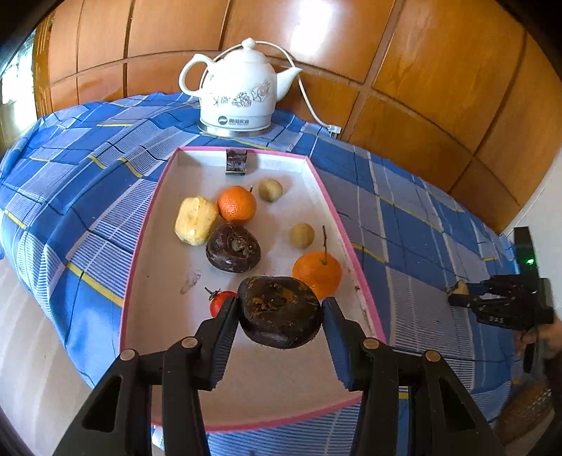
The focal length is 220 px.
Operator: Can you tell whether the yellow fruit at [197, 214] is farther from the camera or closer to it than the white electric kettle?
Robot: closer
Operator: With the white electric kettle as the fixed target, is the pink-rimmed tray at [268, 387] moved down or up in the image?
Robot: up
Operator: Camera-relative depth: does the white electric kettle move closer or farther to get to the dark brown fruit at [281, 310]?
Robot: closer
Operator: Along the camera's axes, how far is it from the yellow fruit at [197, 214] to the pink-rimmed tray at [268, 387] in each of left/right, up/down and forward/back? I need it in m. Count right and up and forward as positive.
Robot: 0.065, -0.130, -0.052
Operator: Considering the gripper fingers open to 0.1 m, is the dark brown fruit at [281, 310] too wide to fit between them? Return a boolean.
Robot: False
